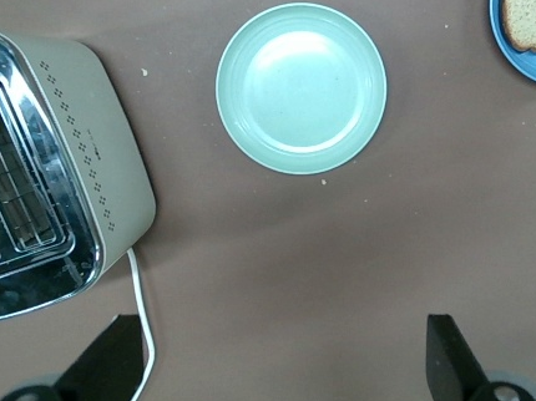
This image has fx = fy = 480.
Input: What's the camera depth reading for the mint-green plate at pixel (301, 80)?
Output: 0.578 m
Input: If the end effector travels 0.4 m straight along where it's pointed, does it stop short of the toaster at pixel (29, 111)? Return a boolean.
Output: false
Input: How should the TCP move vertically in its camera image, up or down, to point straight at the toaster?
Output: up
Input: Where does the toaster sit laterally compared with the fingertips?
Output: left by 0.231 m
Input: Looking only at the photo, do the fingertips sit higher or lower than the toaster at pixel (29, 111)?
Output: lower
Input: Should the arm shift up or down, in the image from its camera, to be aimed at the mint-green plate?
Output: up
